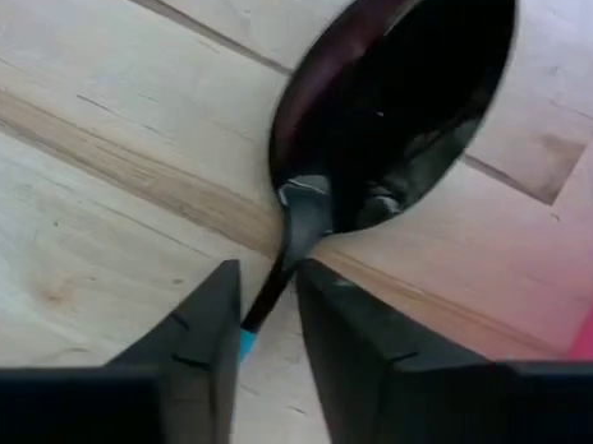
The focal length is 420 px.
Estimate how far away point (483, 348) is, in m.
0.112
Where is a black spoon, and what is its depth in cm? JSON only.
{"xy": [384, 106], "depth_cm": 9.4}
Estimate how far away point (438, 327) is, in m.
0.112
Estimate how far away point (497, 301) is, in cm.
11.0
